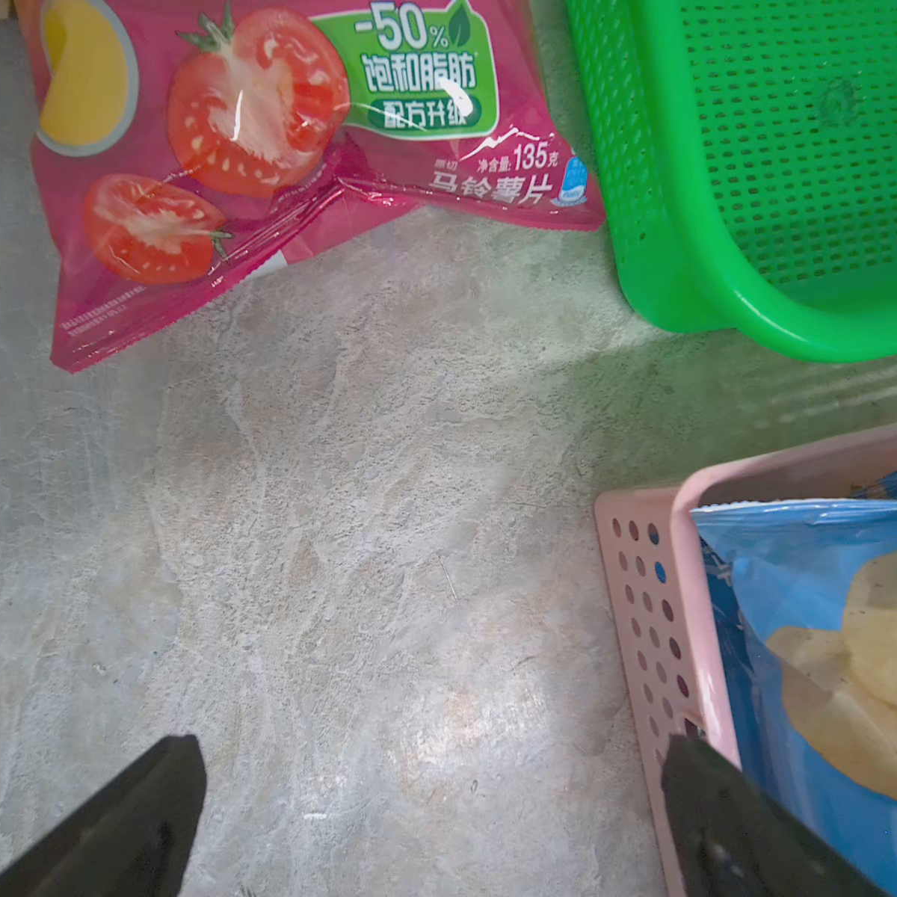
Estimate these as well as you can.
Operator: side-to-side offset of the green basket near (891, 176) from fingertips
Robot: 26.5cm to the right
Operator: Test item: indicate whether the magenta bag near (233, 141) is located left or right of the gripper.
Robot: Left
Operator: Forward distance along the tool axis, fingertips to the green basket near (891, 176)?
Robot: 27.0cm
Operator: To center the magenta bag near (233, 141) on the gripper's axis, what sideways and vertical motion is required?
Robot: 6.0cm to the left, 10.1cm up
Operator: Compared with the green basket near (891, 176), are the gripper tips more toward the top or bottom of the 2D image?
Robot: Bottom
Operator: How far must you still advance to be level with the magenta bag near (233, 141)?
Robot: 10.8cm
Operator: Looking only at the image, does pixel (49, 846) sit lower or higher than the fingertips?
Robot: Lower
